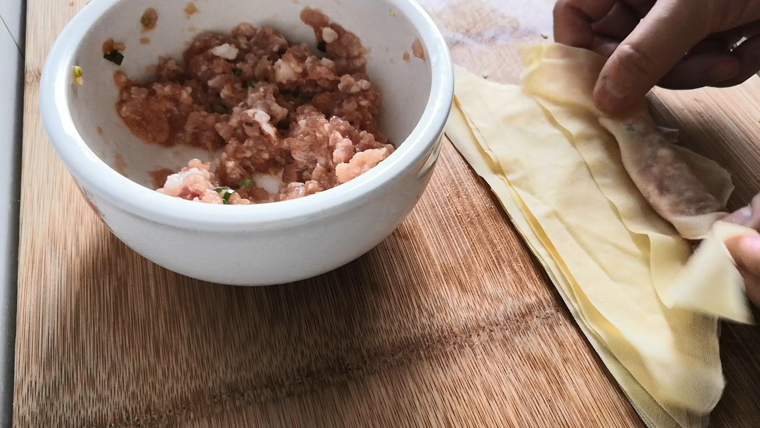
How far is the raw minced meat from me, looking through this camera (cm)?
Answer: Around 30.0 cm.
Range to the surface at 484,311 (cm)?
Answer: Around 28.9 cm.
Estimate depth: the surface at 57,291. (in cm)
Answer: Around 28.4 cm.
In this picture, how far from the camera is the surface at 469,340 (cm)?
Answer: Around 28.2 cm.
